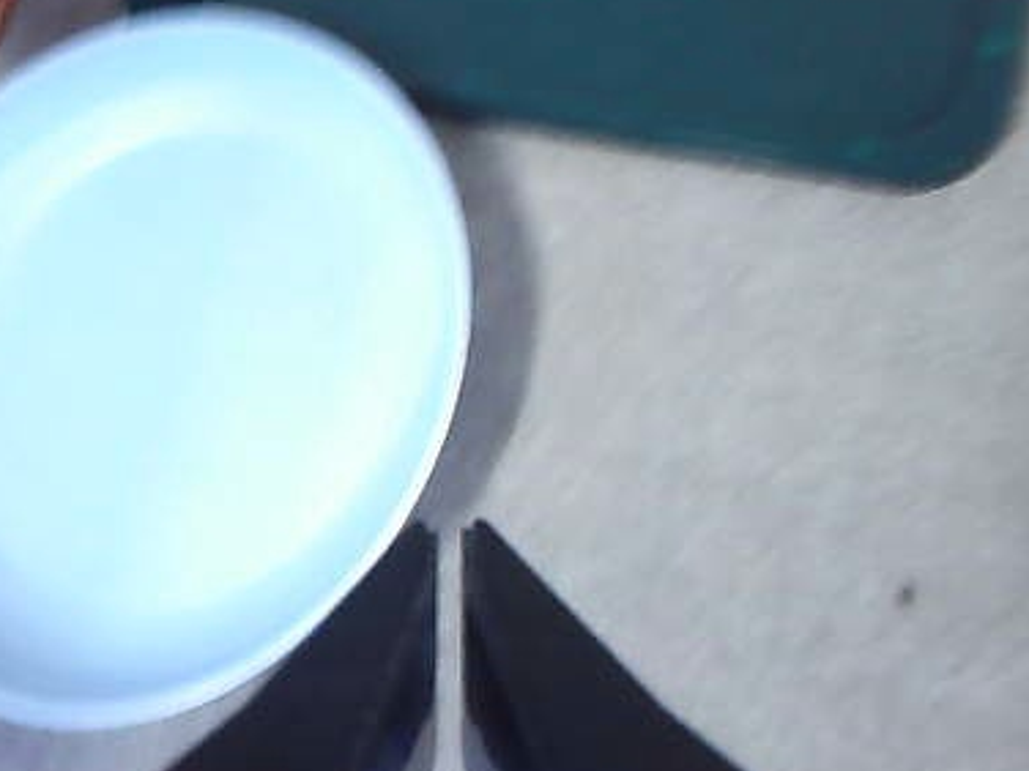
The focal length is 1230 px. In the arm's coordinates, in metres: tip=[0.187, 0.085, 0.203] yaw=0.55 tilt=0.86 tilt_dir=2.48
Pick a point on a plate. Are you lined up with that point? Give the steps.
Plate: at (143, 359)
Going straight down, the gripper lands at: (740, 704)
Error right in the picture ≈ -0.161 m
Error up in the picture ≈ 0.095 m
Picture right, in the arm's axes = (cos(yaw), sin(yaw)) = (cos(0.55), sin(0.55)) = (0.853, 0.523)
Picture up, in the arm's axes = (-sin(yaw), cos(yaw)) = (-0.523, 0.853)
Move = error right × picture right + error up × picture up = -0.161 × (0.853, 0.523) + 0.095 × (-0.523, 0.853) = (-0.187, -0.003) m
New position = tip + move = (0.187, 0.085) + (-0.187, -0.003) = (0.000, 0.082) m
Distance to move = √((-0.187)² + (-0.003)²) = 0.187 m
Lined up (within 0.02 m)? 0.187 ≥ 0.02, so no
